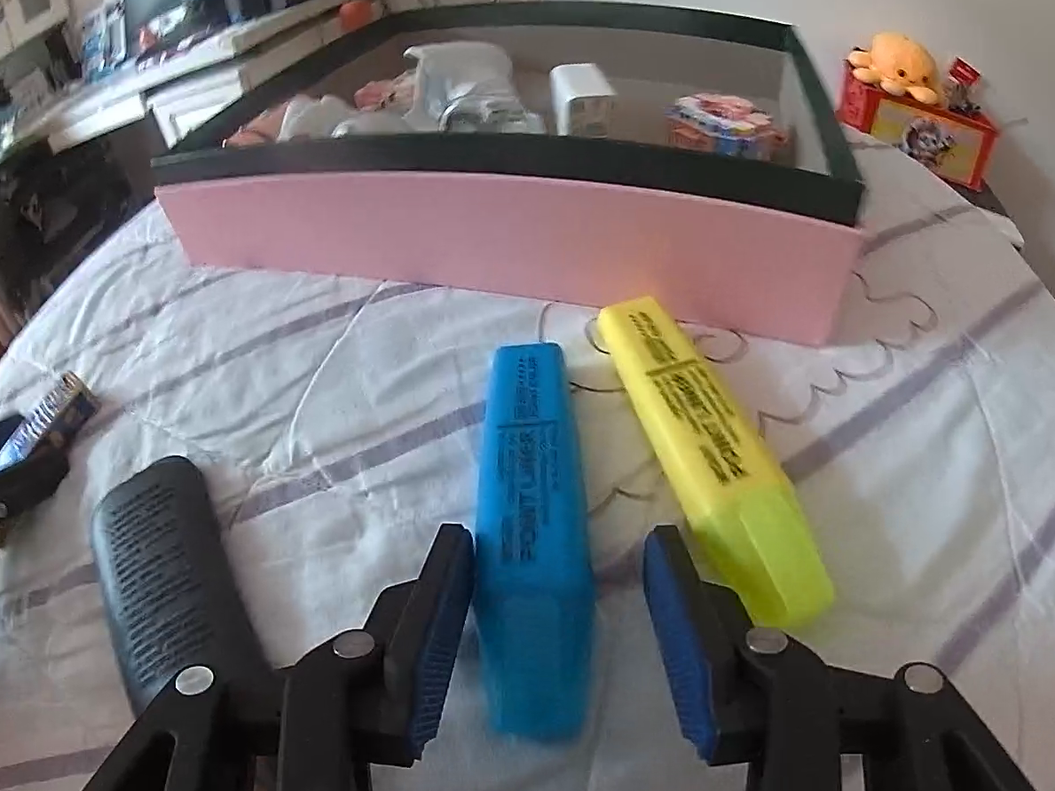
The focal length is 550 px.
**If this photo were mirrored horizontally, which would appear on the right, the yellow highlighter at x=706, y=444 or the blue highlighter at x=531, y=533?**
the blue highlighter

**Pulled directly away from the camera, would the yellow plush toy lead the way ahead of the blue highlighter at x=531, y=533?**
yes

**If you reflected this image in a mirror held along its side edge, would the reflection show the blue highlighter at x=531, y=533 to the left or right of the yellow plush toy?**
right

**If a depth cutoff kept only the closer of the yellow plush toy and the blue highlighter at x=531, y=533, would the yellow plush toy be kept?**
no

**Which side of the yellow highlighter at x=706, y=444 is the inner side, facing the yellow plush toy, in the image, right or left?**
right

